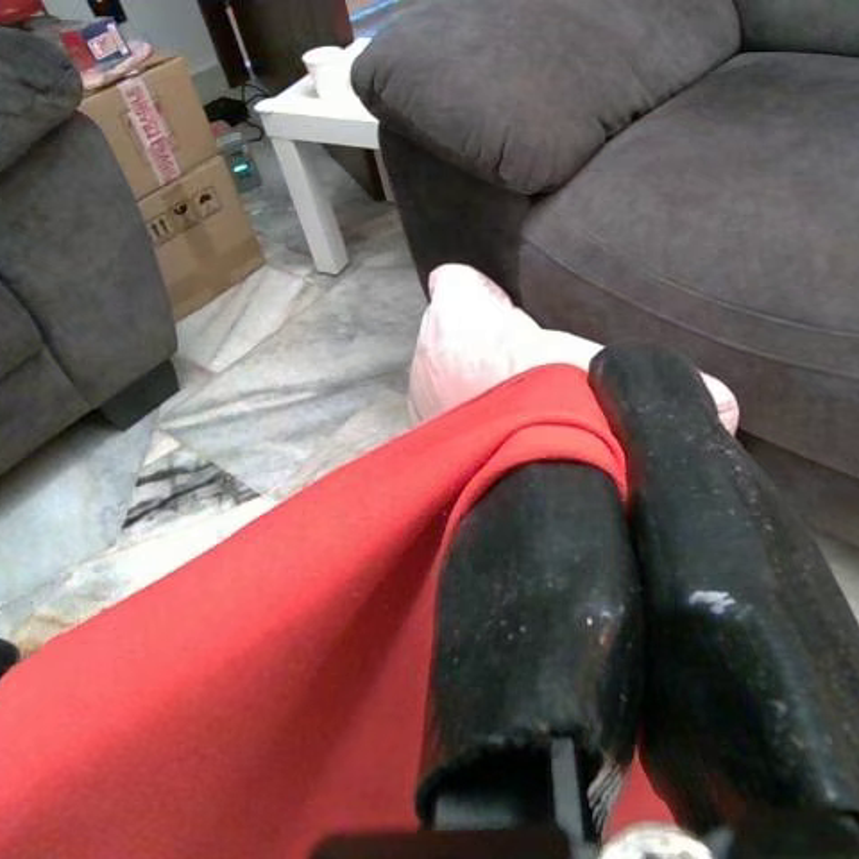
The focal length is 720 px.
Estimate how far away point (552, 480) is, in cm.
6.4
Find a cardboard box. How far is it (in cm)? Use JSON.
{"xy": [197, 222], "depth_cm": 130.3}
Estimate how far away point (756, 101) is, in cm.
82.7
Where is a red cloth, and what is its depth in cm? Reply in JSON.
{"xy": [233, 714], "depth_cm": 8.5}
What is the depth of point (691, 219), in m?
0.712
